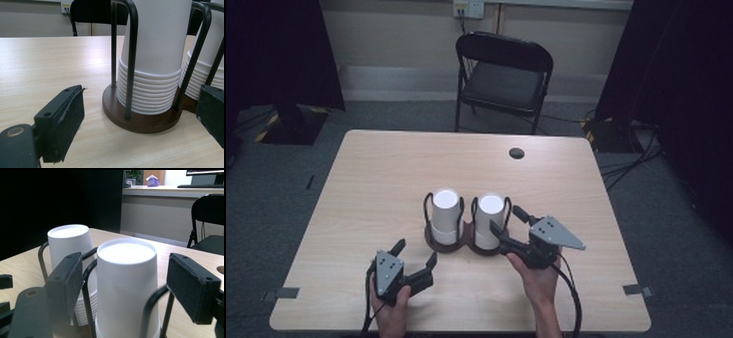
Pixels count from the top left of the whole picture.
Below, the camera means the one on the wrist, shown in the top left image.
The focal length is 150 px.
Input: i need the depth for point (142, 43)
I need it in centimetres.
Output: 14.1 cm.
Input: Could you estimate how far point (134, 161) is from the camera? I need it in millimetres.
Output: 140 mm.
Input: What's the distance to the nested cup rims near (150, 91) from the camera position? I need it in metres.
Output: 0.158 m.
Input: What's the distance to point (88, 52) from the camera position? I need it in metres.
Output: 0.382 m.
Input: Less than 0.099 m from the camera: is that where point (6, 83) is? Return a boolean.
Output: False
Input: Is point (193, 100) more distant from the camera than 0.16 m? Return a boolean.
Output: True
